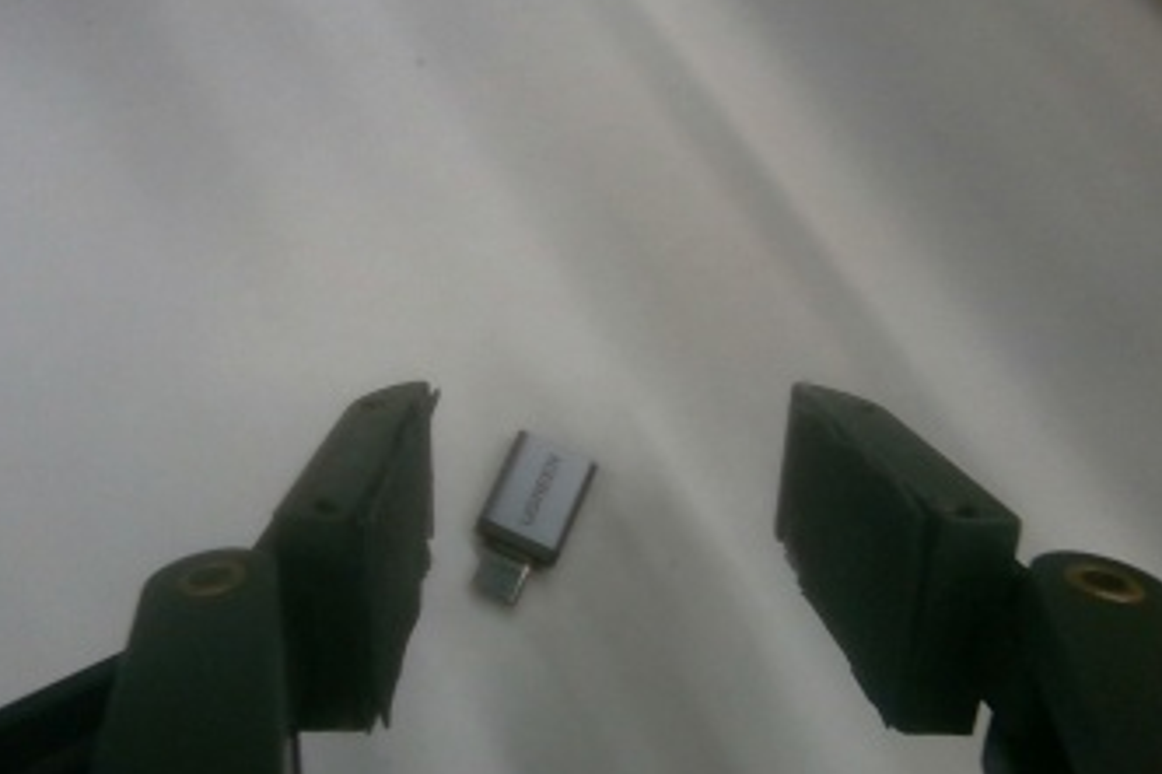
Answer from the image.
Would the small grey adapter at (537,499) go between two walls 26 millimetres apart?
Yep.
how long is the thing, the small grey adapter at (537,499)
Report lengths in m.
Around 0.027 metres.
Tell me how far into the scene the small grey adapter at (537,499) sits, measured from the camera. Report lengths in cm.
Around 12.6 centimetres.
